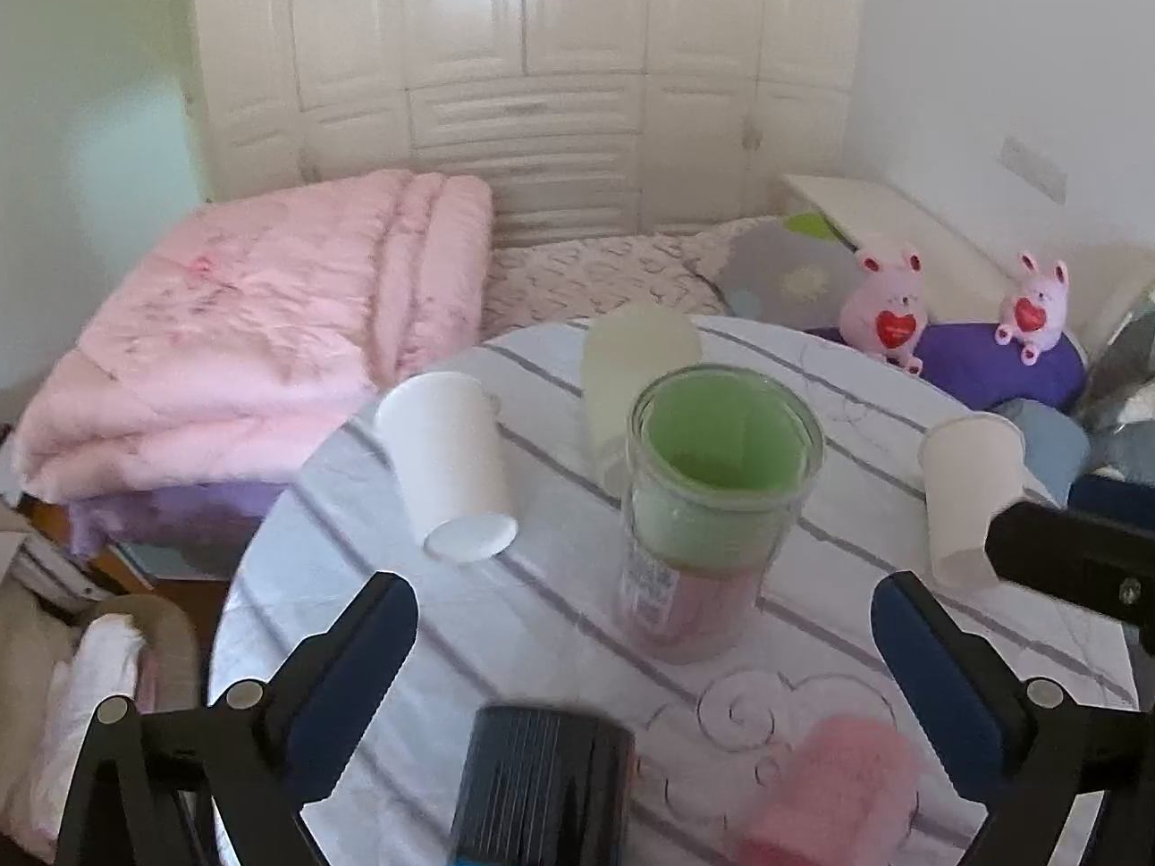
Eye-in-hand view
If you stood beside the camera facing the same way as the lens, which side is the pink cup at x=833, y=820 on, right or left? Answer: right
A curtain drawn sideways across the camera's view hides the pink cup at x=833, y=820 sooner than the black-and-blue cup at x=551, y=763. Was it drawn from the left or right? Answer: right
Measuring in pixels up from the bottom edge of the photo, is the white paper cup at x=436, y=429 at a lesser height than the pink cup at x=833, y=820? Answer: no
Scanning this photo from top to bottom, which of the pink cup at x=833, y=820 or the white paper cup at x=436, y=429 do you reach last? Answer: the pink cup
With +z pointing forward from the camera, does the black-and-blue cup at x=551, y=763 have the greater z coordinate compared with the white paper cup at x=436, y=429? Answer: no
